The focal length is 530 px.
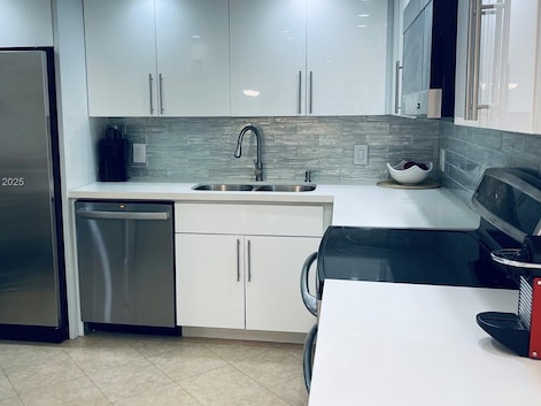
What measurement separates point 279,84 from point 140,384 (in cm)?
181

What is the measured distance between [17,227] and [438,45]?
8.26 feet

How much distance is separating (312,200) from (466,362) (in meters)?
1.90

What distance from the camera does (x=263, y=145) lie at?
3.45m

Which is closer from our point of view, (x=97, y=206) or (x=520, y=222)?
(x=520, y=222)

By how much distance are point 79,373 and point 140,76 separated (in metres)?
1.72

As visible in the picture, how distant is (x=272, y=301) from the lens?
3.02m

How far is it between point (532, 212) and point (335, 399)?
0.87m

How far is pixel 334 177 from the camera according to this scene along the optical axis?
3.41 metres

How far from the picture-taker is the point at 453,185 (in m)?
2.89

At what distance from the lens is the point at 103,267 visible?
122 inches

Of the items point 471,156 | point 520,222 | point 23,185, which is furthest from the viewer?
point 23,185

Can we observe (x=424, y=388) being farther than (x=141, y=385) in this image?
No

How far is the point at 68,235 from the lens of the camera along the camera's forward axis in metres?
3.06

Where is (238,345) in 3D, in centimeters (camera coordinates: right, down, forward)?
(-19, 83, 310)

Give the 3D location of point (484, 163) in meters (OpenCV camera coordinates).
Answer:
(0.90, -0.17, 2.27)

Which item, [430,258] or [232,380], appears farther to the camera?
[232,380]

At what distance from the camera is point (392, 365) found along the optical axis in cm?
99

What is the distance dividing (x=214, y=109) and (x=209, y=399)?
5.31 feet

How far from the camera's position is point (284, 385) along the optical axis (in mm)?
2635

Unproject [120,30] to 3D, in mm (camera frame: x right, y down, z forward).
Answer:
(-915, -1048, 3122)

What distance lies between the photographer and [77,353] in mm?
2965

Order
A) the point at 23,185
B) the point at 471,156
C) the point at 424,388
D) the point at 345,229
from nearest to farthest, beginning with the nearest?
the point at 424,388, the point at 345,229, the point at 471,156, the point at 23,185
